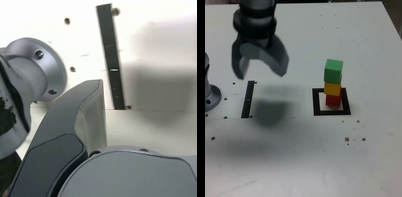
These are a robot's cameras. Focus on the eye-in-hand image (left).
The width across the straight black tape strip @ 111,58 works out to 0.7 inches.
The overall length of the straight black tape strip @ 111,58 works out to 5.8 inches.
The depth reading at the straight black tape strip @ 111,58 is 8.6 inches.
